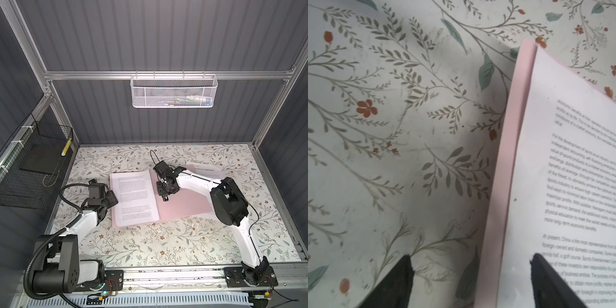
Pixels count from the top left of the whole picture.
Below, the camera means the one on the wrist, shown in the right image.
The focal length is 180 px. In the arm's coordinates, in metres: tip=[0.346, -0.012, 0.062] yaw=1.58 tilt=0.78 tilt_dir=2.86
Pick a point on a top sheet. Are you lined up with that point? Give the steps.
Top sheet: at (604, 167)
Going straight down, the gripper lands at: (452, 250)
Offset right in the picture: about 0.151 m
Offset up in the picture: about 0.066 m
Picture right, in the arm's axes = (cos(yaw), sin(yaw)) = (cos(1.58), sin(1.58)) = (-0.009, 1.000)
Picture up, in the arm's axes = (-sin(yaw), cos(yaw)) = (-1.000, -0.009)
Move = offset right * picture right + offset up * picture up = 0.151 * (-0.009, 1.000) + 0.066 * (-1.000, -0.009) = (-0.067, 0.150) m
Goal = tip + move = (0.346, -0.012) + (-0.067, 0.150) = (0.279, 0.138) m
Length of the move = sqrt((-0.067)^2 + 0.150^2) = 0.164 m
Lined up (within 0.02 m)? 0.164 >= 0.02, so no
